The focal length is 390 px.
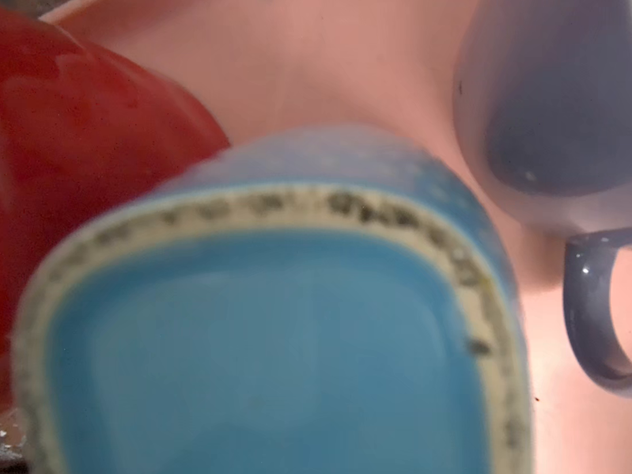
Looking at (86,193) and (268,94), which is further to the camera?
(268,94)

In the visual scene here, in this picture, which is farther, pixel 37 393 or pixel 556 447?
pixel 556 447

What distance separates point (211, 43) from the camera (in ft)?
0.471

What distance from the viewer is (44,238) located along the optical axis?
7.1 centimetres

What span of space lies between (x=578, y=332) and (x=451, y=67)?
88 millimetres

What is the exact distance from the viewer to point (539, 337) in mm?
127

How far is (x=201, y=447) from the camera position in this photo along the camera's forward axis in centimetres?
3.9

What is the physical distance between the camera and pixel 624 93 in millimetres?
48

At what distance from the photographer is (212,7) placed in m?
0.142

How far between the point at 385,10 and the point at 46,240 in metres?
0.113

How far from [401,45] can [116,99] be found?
0.085 meters

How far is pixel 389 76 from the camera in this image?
0.132m

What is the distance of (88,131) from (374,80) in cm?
8.5

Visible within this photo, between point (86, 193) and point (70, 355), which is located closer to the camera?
point (70, 355)

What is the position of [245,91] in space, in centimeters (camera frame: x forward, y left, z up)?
(14.2, 2.2, 4.5)

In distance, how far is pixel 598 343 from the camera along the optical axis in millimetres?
95

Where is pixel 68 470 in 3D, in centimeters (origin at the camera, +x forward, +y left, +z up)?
(4.2, 2.5, -2.3)
